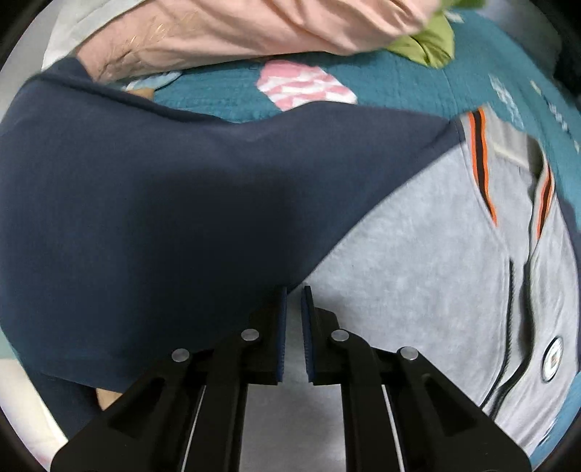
Between pixel (159, 340) and pixel (428, 206), the nearer to the camera turns out to be pixel (159, 340).
Between pixel (215, 241) and pixel (270, 335), the nearer to the camera turns out to be pixel (270, 335).
The camera depth at pixel (380, 304) is 0.133 m.
Pixel (449, 328) sits 0.120 m from the camera.
